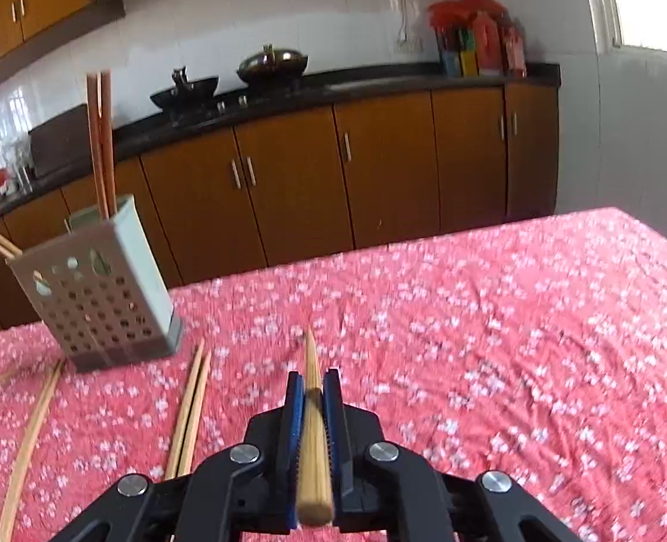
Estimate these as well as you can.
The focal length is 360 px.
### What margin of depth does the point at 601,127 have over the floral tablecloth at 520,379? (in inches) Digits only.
38.3

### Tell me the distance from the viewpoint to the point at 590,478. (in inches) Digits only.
5.9

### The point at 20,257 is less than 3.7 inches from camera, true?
no

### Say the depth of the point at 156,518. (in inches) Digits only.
2.3

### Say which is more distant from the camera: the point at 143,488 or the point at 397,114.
point at 397,114

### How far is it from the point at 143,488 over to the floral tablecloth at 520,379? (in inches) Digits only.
9.7

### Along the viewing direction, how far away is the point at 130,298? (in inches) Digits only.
10.8

